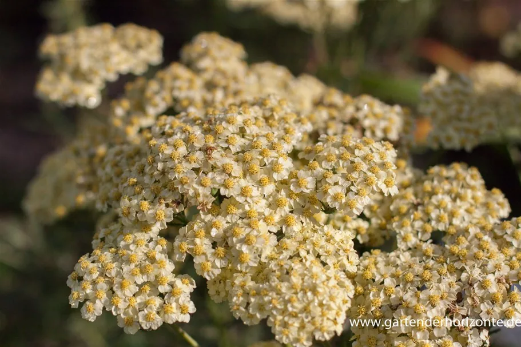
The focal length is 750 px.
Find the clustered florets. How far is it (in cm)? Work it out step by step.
Location: (94, 61)
Edges: (36, 85), (160, 36)
Size in pixels = sqrt((160 - 36)^2 + (85 - 36)^2) = 133 px
Actual size ≈ 3.3 cm
Depth = focal length * actual size / size in pixels = 750 * 3.3 / 133 = 18.6 cm
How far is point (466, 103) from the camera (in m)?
0.175
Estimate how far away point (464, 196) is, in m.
0.154
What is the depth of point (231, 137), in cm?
14.6
